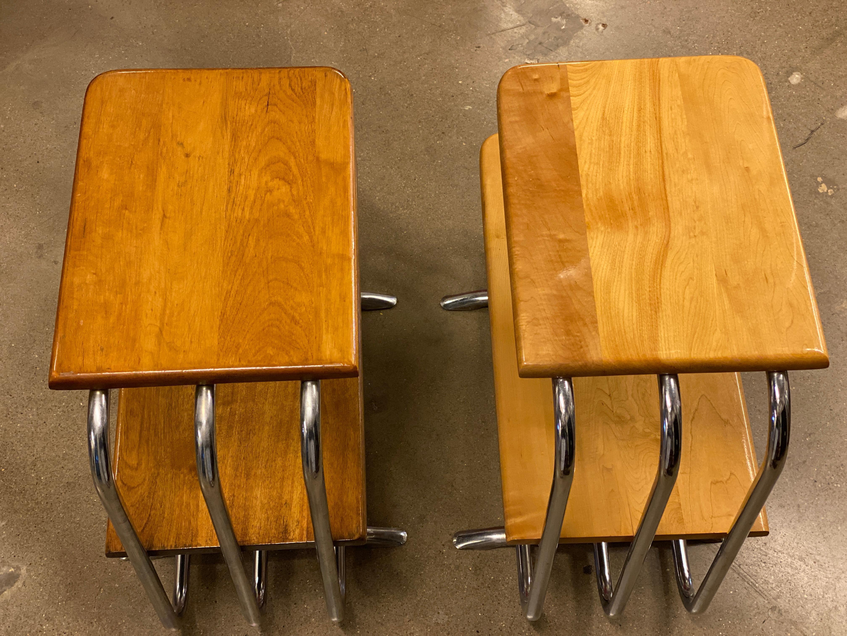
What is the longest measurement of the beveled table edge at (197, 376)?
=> My estimate is 0.38 m.
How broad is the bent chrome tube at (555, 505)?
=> I'd estimate 0.02 m.
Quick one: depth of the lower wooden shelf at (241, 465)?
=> Somewhere near 1.49 m.
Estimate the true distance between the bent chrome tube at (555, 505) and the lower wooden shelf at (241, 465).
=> That's roughly 0.49 m.
